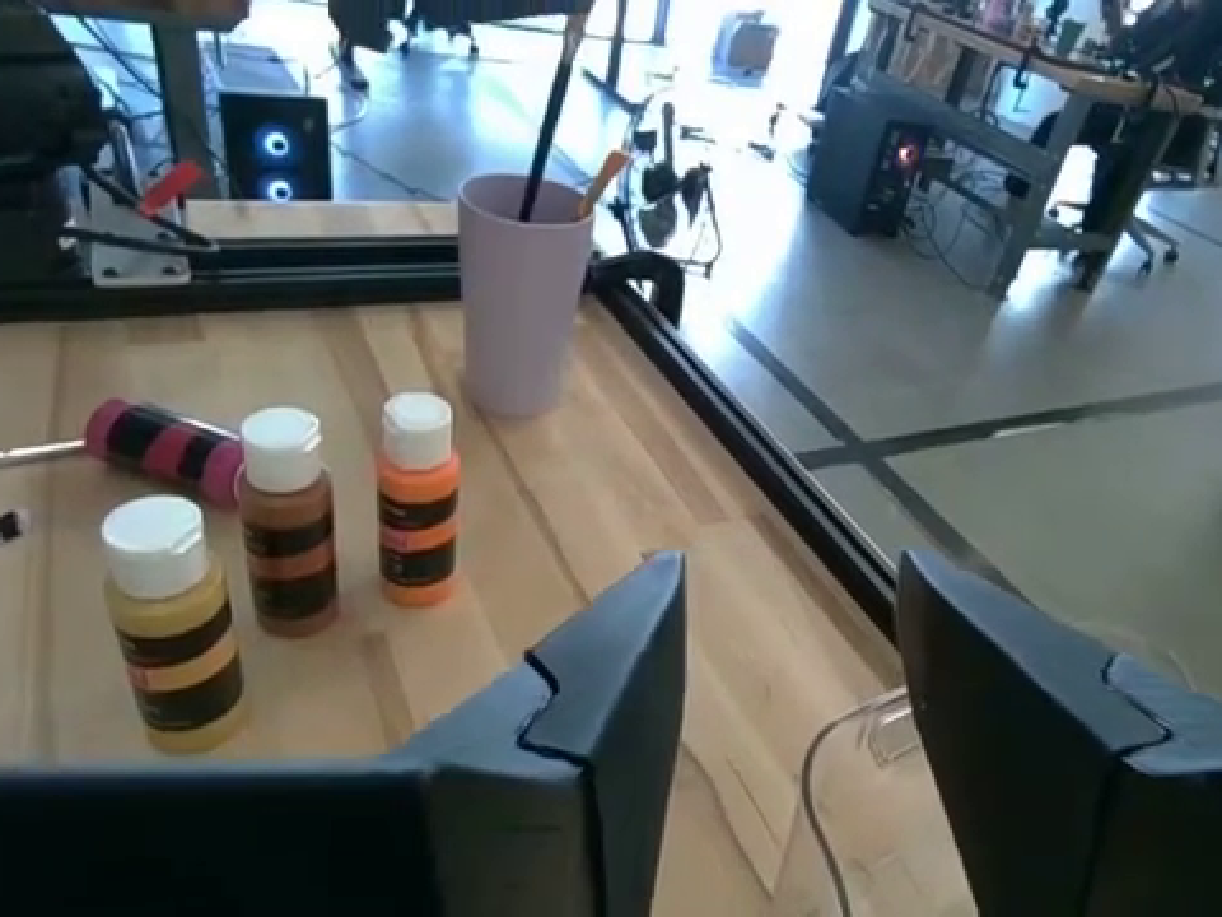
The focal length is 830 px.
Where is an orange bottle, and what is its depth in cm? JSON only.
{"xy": [416, 459], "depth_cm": 33.8}
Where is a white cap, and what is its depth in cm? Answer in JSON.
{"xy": [156, 556], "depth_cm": 25.4}
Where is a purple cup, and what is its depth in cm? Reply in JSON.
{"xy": [523, 258], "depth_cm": 45.4}
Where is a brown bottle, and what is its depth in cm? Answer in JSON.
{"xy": [286, 495], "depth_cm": 31.5}
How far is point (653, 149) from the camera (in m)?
2.511
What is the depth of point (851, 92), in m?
3.425
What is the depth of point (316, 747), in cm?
31.6
